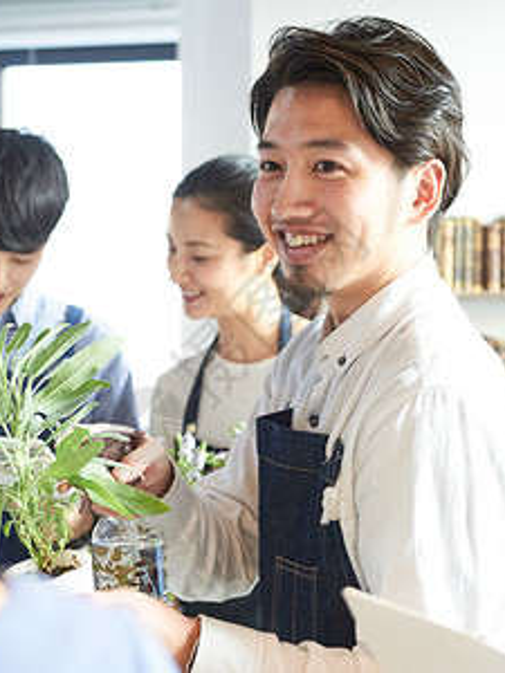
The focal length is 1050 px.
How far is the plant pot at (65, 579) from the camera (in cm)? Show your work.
Endpoints: (3, 577), (92, 570)
Physical size: about 13.0 cm
Size in pixels = sqrt((92 - 3)^2 + (577 - 570)^2) = 89 px
Depth = focal length * physical size / size in pixels = 1050 * 13.0 / 89 = 153.4 cm
